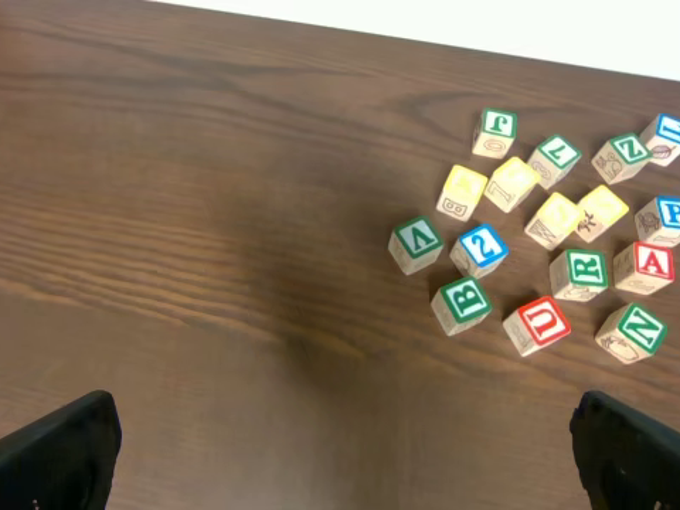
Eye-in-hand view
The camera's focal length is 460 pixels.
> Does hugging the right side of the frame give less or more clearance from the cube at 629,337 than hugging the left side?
less
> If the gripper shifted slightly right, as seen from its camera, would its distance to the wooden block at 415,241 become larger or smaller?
smaller
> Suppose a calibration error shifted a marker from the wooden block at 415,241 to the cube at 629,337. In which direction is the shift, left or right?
right
